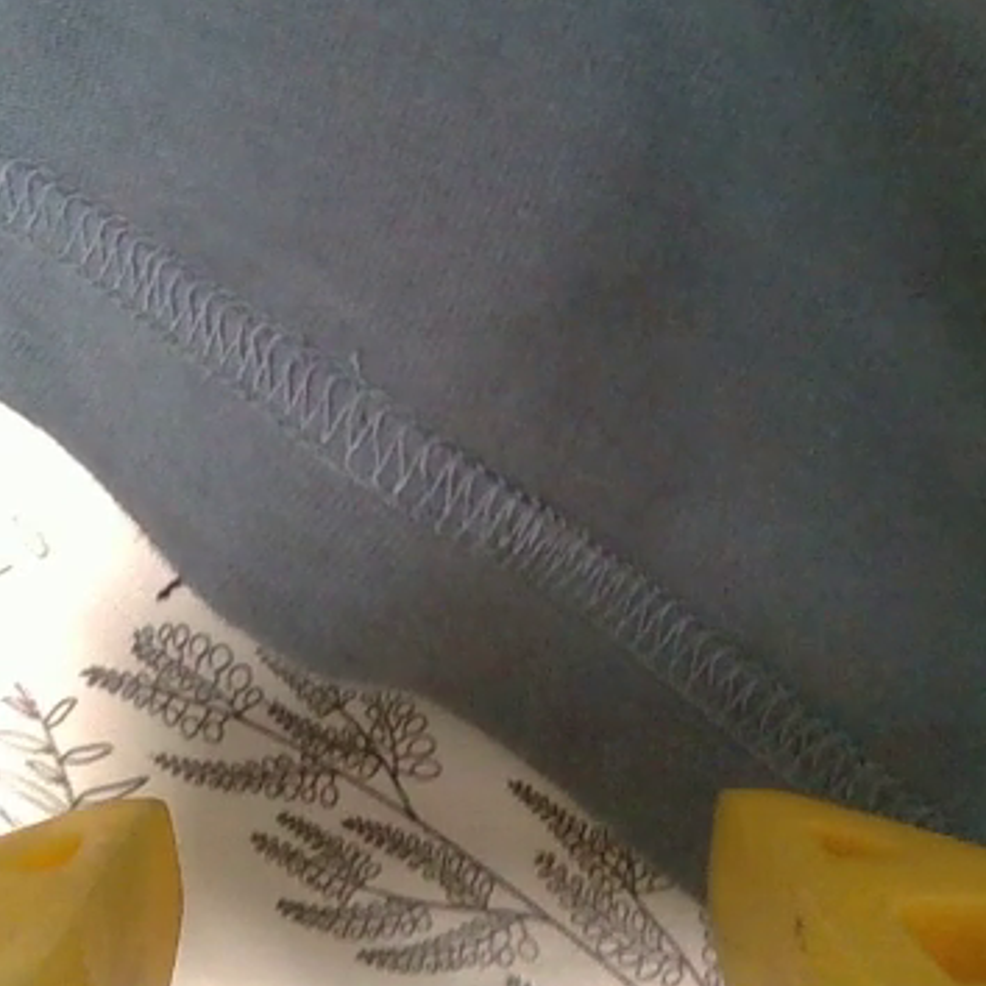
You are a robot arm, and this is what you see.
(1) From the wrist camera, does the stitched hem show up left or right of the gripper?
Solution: From what I can see, left.
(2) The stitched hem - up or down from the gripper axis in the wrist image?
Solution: Up, as the camera sees it.
